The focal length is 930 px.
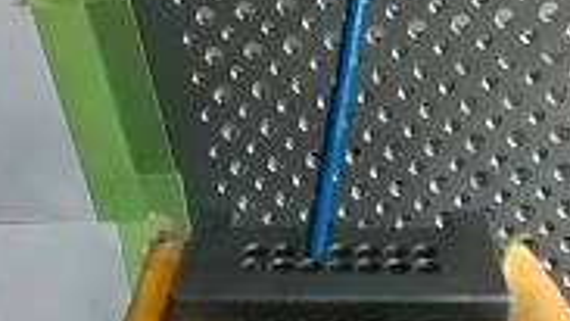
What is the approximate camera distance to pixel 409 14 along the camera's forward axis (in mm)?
431

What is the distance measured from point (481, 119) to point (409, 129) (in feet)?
0.12

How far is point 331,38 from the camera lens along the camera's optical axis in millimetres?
447

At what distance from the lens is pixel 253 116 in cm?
46.6

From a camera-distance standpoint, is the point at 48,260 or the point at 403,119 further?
the point at 48,260

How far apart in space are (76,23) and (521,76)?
0.22 meters

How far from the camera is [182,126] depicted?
47.5 cm

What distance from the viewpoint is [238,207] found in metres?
0.49

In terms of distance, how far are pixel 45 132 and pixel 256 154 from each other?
0.11 metres

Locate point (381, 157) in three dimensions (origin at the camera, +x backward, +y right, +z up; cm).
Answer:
(-46.3, 4.8, 0.2)

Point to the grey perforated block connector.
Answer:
(341, 294)

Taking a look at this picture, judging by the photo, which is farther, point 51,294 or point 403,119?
point 51,294

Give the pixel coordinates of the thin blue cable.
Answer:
(356, 17)

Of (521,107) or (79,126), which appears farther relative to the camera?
(79,126)

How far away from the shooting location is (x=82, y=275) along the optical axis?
526mm

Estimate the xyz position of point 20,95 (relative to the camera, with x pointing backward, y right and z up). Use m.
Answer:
(-0.485, -0.135, 0.033)

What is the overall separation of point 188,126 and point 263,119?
39 mm

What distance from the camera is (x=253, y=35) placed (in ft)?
1.47

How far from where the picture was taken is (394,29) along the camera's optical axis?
43.5cm
